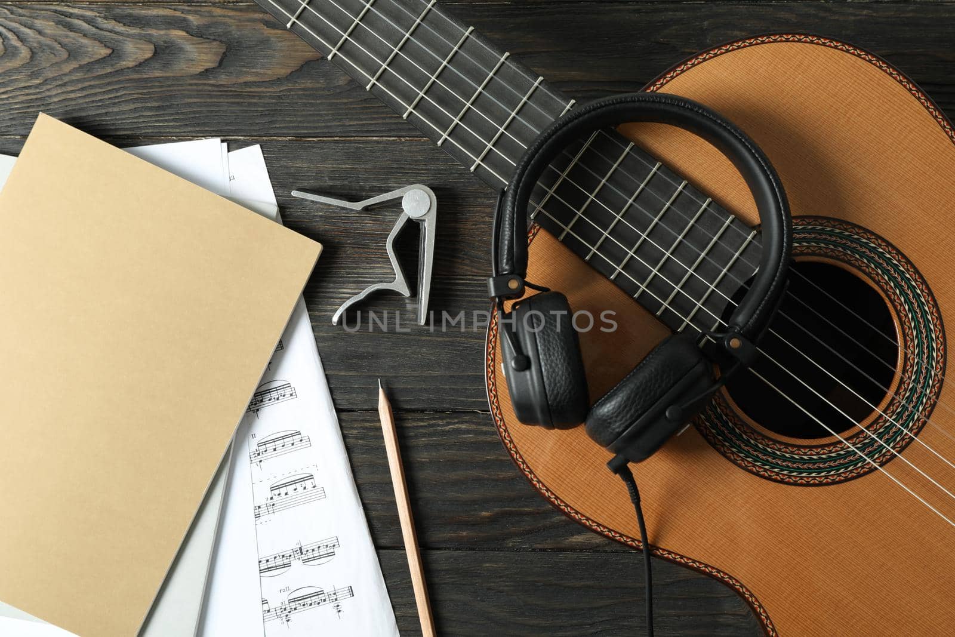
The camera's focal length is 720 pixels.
[INFO] the black headphones distance to camera: 321 millimetres
[INFO] the headphone ear cup at (547, 364) distance to camera: 327 millimetres
[INFO] the spot at pixel (859, 88) z-depth: 371 millimetres
[INFO] depth to the headphone headband: 336 millimetres
[INFO] sensor-to-silver capo lever distance: 422 millimetres
